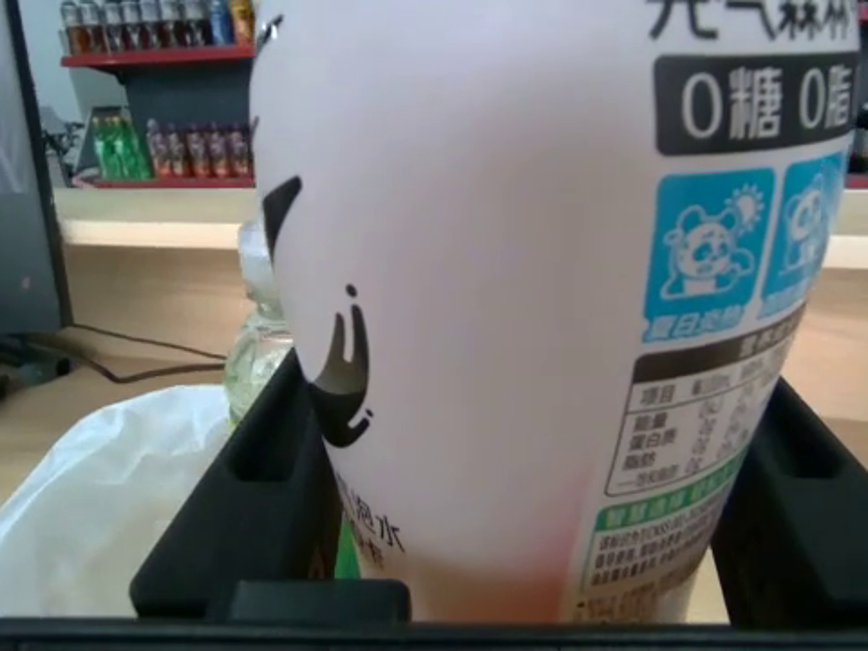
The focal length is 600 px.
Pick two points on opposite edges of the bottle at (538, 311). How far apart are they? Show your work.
Real size ≈ 6.1 cm
Endpoints: (286, 311), (803, 311)
Size in the image = 803 - 286 = 517 px
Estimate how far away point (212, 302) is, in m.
0.570
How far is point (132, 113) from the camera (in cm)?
190.8
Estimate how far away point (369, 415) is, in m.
0.069
